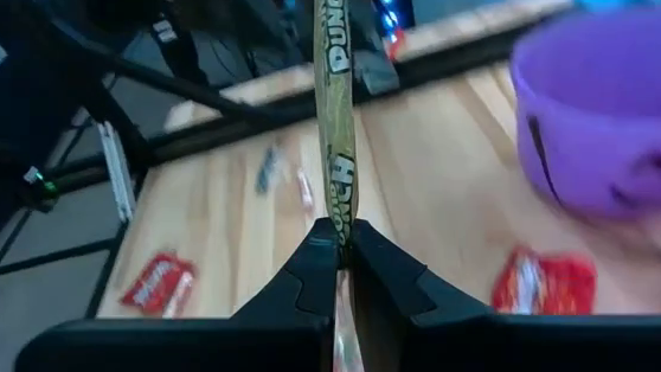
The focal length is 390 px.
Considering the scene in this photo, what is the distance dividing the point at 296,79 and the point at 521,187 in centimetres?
45.8

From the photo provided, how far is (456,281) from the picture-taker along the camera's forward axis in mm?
375

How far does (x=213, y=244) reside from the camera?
49.8 centimetres

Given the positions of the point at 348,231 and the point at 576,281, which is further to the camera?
the point at 576,281

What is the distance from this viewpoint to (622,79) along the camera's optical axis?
1.323 ft

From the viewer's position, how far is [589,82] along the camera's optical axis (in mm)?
418

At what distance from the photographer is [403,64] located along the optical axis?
24.71 inches

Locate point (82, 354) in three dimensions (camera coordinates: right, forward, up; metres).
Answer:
(-0.022, 0.034, -0.015)

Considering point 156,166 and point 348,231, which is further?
point 156,166

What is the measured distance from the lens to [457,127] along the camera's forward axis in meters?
0.522

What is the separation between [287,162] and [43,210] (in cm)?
46.2

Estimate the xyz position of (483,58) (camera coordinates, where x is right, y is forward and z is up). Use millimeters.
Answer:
(233, 593, 194)

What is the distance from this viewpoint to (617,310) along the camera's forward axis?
322mm

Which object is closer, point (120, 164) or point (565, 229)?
point (565, 229)

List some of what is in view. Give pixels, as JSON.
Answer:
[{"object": "thin greenish candy stick", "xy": [334, 120]}]

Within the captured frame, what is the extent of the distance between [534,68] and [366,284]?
0.386 metres

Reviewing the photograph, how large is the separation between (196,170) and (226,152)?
0.190 ft

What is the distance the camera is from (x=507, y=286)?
1.145 feet
